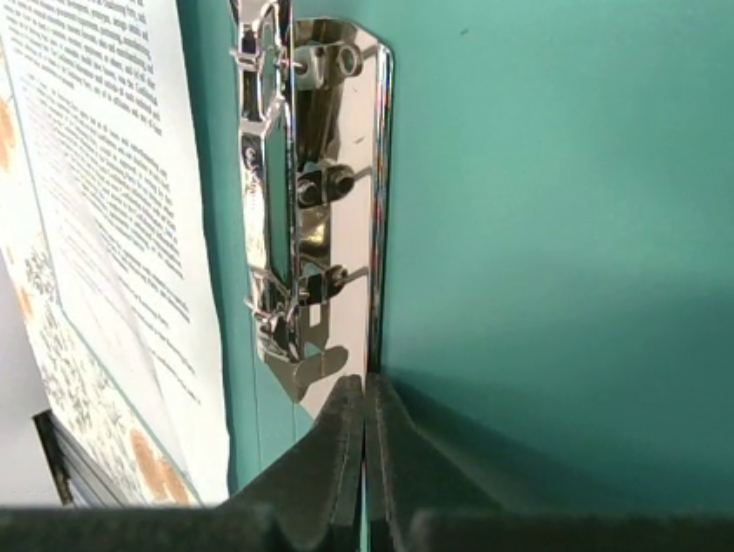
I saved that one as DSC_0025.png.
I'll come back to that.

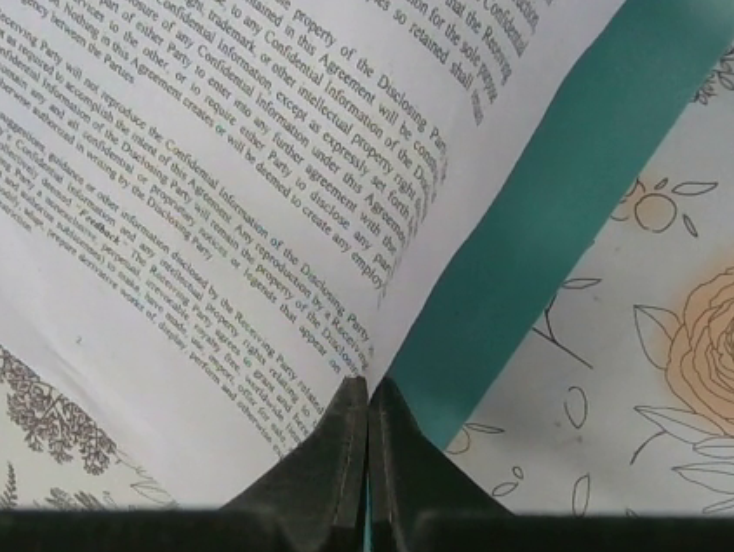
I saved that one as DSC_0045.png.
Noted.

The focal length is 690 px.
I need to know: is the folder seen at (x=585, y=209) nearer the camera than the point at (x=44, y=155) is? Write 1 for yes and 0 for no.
1
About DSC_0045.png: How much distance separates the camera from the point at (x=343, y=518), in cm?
7.4 centimetres
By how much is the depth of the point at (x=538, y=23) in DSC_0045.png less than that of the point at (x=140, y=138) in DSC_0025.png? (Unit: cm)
6.9 centimetres
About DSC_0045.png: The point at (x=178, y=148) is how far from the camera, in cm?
19.1 centimetres
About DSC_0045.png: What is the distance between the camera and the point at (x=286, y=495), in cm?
8.1 centimetres
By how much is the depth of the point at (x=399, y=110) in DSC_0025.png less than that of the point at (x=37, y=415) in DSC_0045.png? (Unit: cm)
12.7 centimetres
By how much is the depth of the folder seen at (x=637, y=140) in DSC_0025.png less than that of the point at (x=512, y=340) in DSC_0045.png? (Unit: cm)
8.4 centimetres
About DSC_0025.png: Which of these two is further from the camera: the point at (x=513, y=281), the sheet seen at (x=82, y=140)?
the sheet seen at (x=82, y=140)
